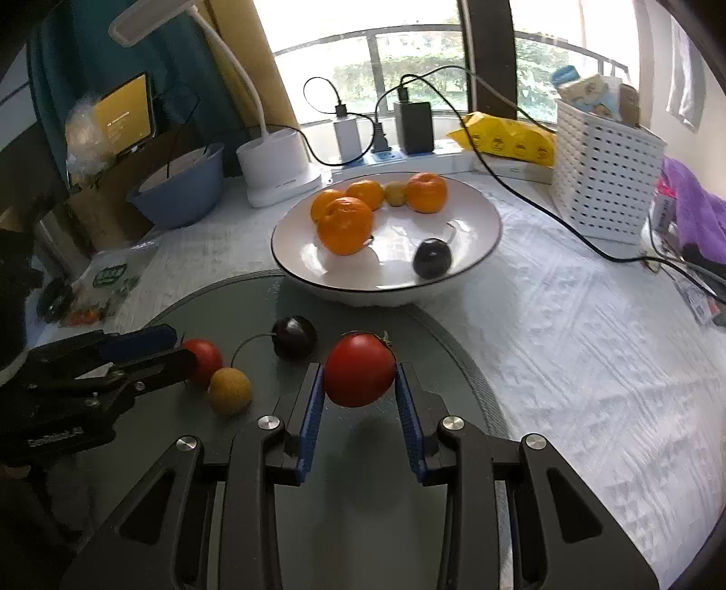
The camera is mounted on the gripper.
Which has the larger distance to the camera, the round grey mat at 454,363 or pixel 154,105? pixel 154,105
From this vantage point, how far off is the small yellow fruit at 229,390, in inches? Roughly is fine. 5 in
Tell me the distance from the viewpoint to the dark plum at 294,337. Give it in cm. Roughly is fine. 15 cm
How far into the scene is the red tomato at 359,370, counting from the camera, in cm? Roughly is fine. 11 cm
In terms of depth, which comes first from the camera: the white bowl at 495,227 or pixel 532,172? the white bowl at 495,227
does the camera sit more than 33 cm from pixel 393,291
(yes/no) no
